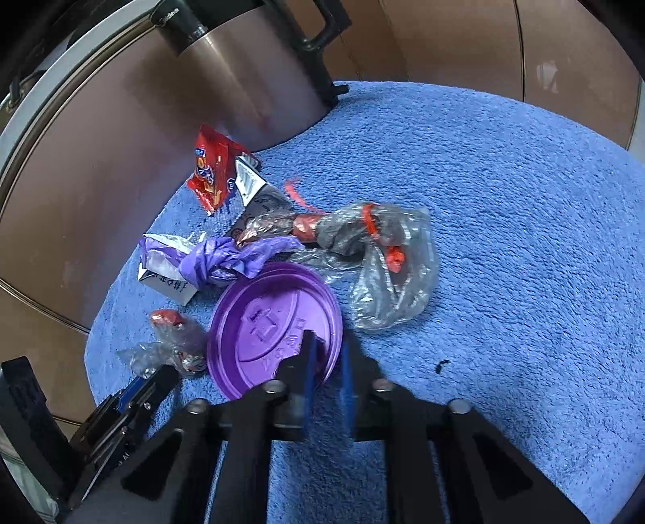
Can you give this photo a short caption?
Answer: A gripper reaches toward a pile of wrappers and a round lid on a fuzzy blue surface.
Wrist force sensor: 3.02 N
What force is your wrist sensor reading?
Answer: 3.02 N
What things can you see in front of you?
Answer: I can see a red packet, a purple lid, crumpled plastic bags and wrappers, a metal container with a black handle, and a blue towel-like cover.
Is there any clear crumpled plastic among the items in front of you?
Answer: Yes, there is.
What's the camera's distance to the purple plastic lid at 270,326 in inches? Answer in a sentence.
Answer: I'd estimate 5.8 inches.
